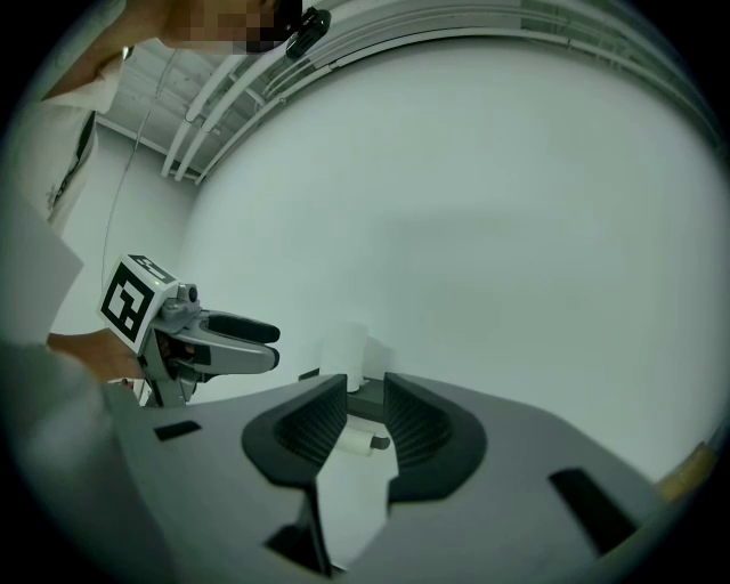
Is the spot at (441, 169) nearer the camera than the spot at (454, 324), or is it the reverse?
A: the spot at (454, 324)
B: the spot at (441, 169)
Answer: A
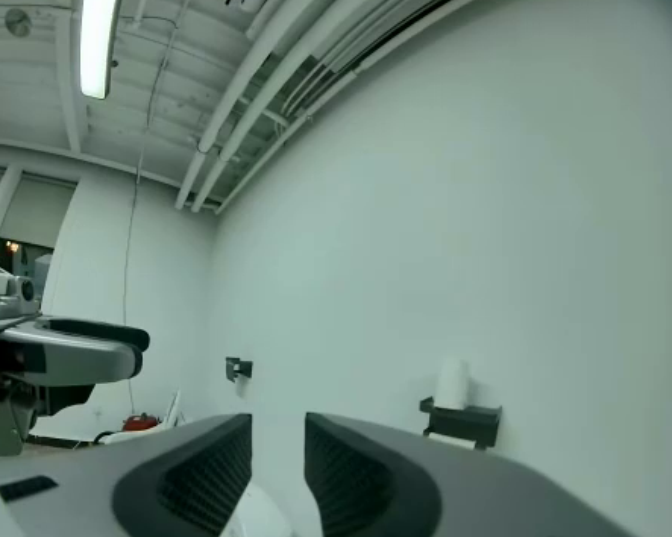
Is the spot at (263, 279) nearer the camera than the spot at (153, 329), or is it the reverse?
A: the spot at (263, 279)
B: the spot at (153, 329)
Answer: A
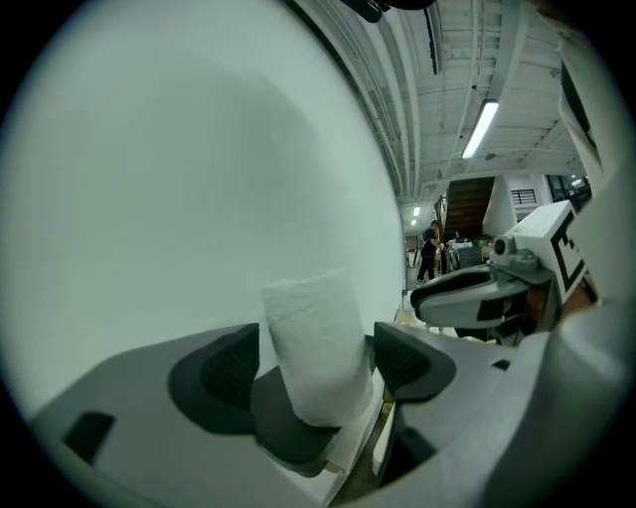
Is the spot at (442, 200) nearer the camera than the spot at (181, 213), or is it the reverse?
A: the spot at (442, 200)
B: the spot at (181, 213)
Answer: B
